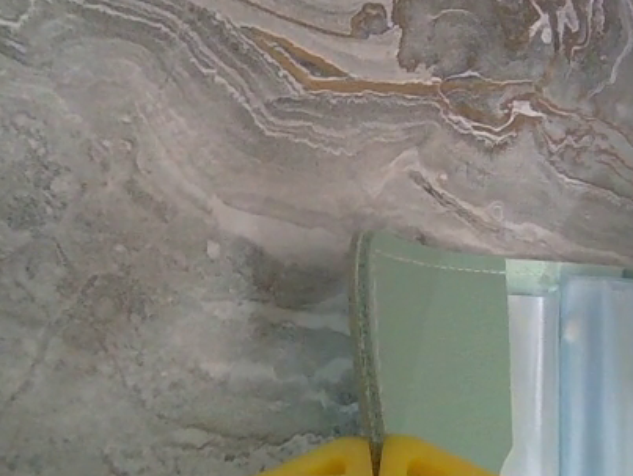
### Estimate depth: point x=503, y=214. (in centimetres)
13.8

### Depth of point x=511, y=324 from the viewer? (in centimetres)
13.6

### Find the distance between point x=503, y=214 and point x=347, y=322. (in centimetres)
4.8

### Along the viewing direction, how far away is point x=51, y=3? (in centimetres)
9.5

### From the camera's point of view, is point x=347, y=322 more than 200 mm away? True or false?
False.

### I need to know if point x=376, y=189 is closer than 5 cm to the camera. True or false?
False.

